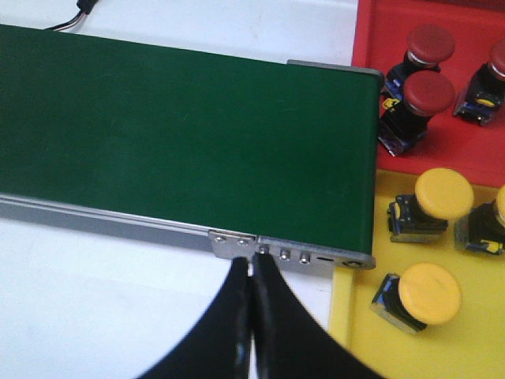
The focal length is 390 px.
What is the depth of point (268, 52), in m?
0.415
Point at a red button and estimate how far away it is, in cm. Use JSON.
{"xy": [430, 43], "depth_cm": 31.7}
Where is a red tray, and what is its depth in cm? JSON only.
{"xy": [467, 148], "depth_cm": 36.2}
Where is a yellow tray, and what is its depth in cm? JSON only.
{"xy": [463, 347], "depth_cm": 29.3}
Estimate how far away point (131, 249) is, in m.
0.329
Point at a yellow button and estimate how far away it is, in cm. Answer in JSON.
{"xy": [428, 288], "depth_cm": 24.0}
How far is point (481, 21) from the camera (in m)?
0.428
